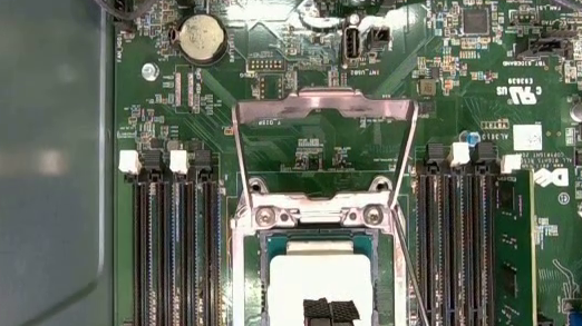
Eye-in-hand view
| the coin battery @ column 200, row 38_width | 2.1 cm |
